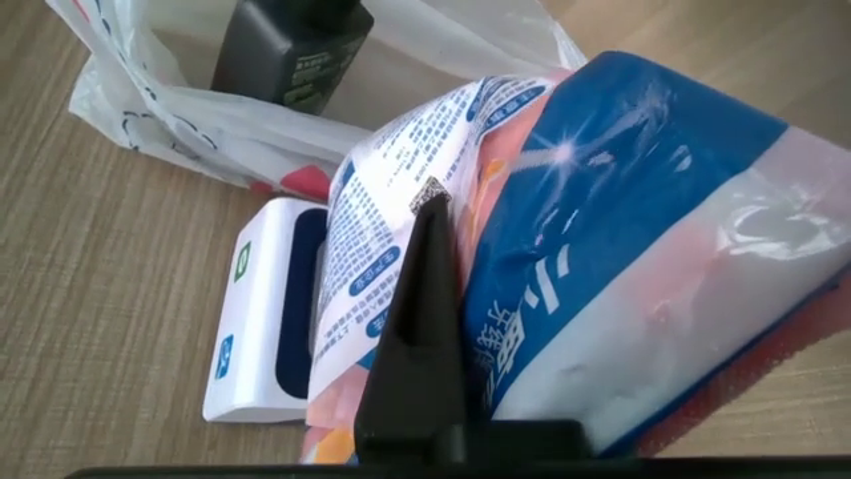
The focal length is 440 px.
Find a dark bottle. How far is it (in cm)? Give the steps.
Location: (294, 53)
Edges: (226, 30), (351, 61)
Span in the image = √((351 - 226)² + (61 - 30)²) = 129 px
True span ≈ 5.9 cm
Distance from the camera = focal length × true span / span in the image = 440 × 5.9 / 129 = 20.1 cm
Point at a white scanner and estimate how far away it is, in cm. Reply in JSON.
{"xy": [259, 331], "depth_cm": 16.6}
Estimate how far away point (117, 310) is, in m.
0.181
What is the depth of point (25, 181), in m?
0.181
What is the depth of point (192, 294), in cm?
20.0
